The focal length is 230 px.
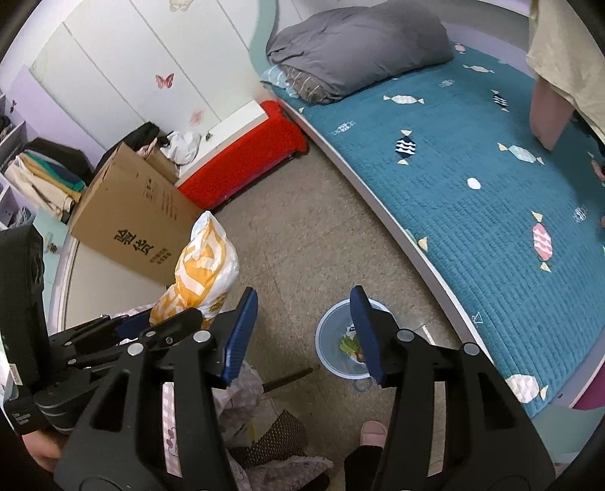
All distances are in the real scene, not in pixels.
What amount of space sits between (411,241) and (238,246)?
1.010 meters

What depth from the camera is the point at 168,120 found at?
1207 millimetres

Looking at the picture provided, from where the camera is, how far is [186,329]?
0.137 m

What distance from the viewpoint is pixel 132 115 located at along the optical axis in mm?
1049

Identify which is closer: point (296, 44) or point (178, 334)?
point (178, 334)

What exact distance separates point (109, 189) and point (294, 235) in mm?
918

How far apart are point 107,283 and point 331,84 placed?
1420 millimetres

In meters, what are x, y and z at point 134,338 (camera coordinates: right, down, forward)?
(-0.136, 0.085, 0.135)

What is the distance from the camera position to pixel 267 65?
1.174 metres

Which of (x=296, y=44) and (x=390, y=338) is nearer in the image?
(x=390, y=338)

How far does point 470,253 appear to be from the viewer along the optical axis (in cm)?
43.1

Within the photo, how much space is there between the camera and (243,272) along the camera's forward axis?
3.973 ft

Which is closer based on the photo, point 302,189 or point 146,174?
point 146,174

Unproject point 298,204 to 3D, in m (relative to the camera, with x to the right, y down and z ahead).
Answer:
(-0.028, -0.157, 1.281)

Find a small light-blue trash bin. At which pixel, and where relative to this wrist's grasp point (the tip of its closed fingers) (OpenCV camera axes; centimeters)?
[346,349], offset (15.6, 39.8, 64.7)

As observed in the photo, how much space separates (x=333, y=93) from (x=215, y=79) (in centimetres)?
83.6

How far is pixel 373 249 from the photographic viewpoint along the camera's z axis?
990 mm

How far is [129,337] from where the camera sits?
0.132 meters
